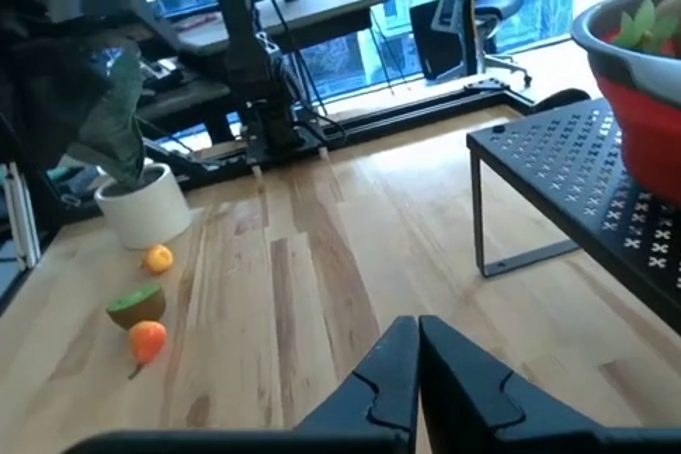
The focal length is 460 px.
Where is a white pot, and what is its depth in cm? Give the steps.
Location: (148, 215)
Endpoints: (108, 226), (179, 190)
Size in pixels = sqrt((179 - 108)^2 + (226 - 190)^2) = 80 px
Actual size ≈ 9.7 cm
Distance from the camera = focal length * actual size / size in pixels = 460 * 9.7 / 80 = 55.8 cm
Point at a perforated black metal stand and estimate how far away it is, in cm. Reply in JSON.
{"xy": [531, 257], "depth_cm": 42.2}
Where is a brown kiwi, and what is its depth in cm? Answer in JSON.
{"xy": [135, 308], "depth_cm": 42.1}
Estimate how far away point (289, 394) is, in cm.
34.8
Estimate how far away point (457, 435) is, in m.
0.072
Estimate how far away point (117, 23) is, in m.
0.303
